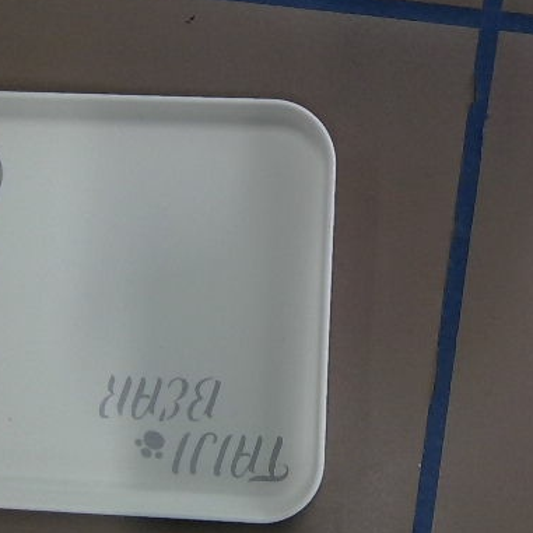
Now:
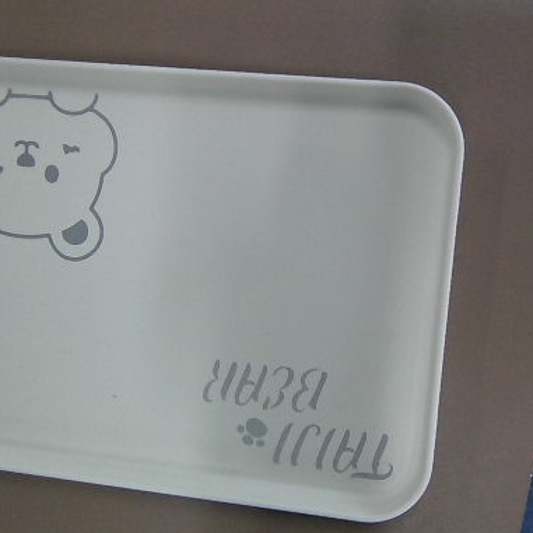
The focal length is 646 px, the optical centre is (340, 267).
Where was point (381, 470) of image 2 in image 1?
[277, 472]
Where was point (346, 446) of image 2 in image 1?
[242, 452]
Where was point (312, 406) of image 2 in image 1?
[208, 414]
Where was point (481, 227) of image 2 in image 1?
[359, 233]
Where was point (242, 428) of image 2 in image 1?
[140, 442]
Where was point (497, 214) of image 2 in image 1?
[372, 220]
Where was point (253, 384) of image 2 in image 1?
[149, 397]
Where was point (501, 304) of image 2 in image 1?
[381, 304]
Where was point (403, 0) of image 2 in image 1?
[273, 23]
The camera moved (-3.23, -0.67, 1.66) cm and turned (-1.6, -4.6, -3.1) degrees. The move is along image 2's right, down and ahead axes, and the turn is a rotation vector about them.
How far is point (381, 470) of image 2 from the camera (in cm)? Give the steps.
Same point in image 1: (277, 472)
Lens distortion: small
With the camera's turn undone = (277, 472) rotated by (1.6, 4.6, 3.1) degrees = (319, 449)
Disparity in x = 319 − 381 = -62 px
Pixels from centre = 319 − 340 = -21 px
Depth = (focal length × move right − pixels from centre × move ahead) / disparity = (646 × (-3.23) − (-21) × 1.66) / (-62) = (-2086.58 − (-34.86)) / (-62) = -2051.72 / (-62) = 33.1 cm
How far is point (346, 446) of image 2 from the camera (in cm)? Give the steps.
Same point in image 1: (242, 452)
Lens distortion: small
With the camera's turn undone = (242, 452) rotated by (1.6, 4.6, 3.1) degrees = (286, 427)
Disparity in x = 286 − 346 = -60 px
Pixels from centre = 286 − 340 = -54 px
Depth = (focal length × move right − pixels from centre × move ahead) / disparity = (646 × (-3.23) − (-54) × 1.66) / (-60) = (-2086.58 − (-89.64)) / (-60) = -1996.94 / (-60) = 33.3 cm
